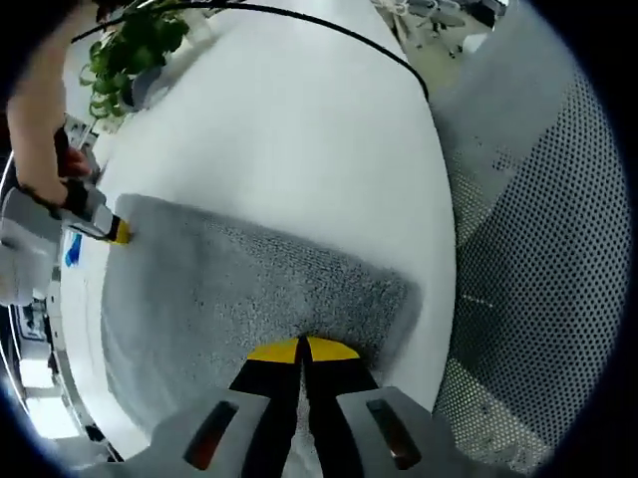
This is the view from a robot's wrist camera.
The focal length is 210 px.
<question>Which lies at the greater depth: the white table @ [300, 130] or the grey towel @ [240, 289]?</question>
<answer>It's the white table.</answer>
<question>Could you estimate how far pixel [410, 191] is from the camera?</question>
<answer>12.7 cm or so.</answer>
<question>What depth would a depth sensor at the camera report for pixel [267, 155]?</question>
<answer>Roughly 16.0 cm.</answer>
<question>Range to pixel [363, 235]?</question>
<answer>Close to 12.9 cm.</answer>
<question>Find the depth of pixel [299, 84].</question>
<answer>Roughly 17.5 cm.</answer>
